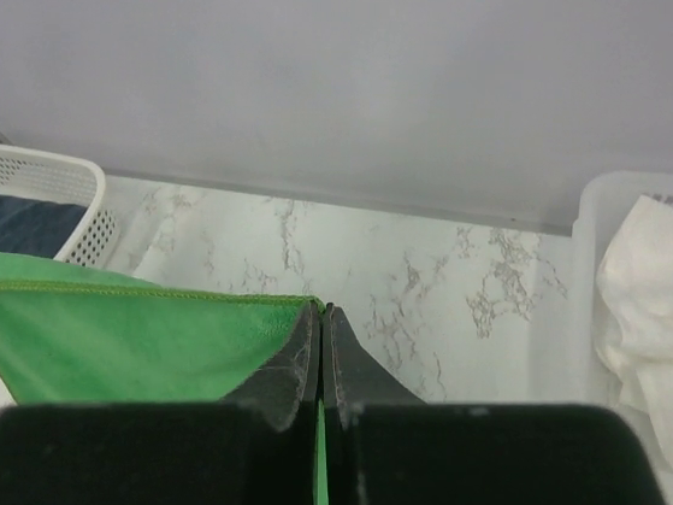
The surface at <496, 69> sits 39.7 cm from the camera.
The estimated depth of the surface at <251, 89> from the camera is 49.8 cm.
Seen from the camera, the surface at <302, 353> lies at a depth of 10.5 cm.
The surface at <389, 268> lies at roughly 53.0 cm from the camera.
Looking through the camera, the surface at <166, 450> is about 3.2 cm away.
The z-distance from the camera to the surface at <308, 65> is 44.9 cm.
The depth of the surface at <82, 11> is 47.4 cm.
